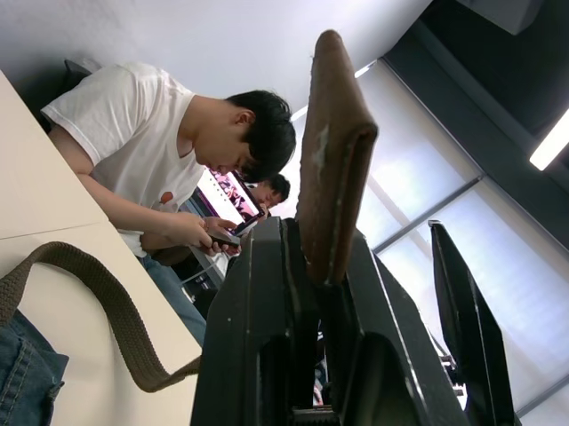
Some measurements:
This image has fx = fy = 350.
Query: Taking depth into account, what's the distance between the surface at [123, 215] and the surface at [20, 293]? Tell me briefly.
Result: 526 mm
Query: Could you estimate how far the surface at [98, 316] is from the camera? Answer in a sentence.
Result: It's about 395 mm away.
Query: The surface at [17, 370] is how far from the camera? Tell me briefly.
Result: 243 mm.
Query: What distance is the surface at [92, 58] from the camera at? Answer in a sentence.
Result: The depth is 839 mm.
